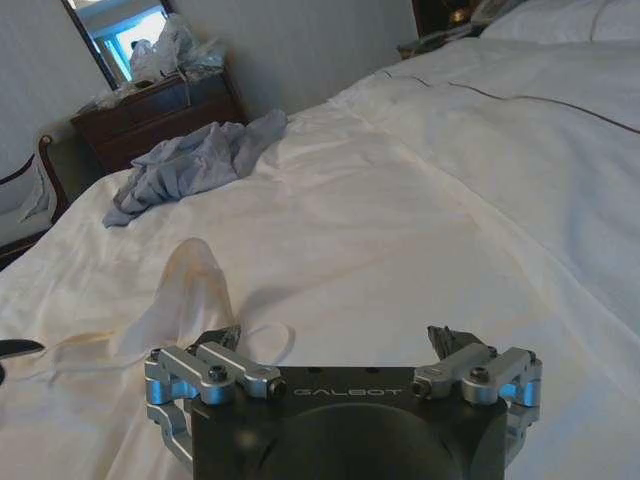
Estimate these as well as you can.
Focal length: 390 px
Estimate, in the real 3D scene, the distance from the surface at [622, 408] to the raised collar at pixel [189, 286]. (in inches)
Around 16.8in, point to point.
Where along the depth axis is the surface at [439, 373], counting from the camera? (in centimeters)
The surface at [439, 373] sits about 13.7cm away.
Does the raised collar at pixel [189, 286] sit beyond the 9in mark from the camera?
yes
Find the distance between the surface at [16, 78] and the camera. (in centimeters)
Roughly 301.7cm.
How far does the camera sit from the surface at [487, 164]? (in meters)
It's 0.510m away.
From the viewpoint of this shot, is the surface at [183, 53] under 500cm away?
yes
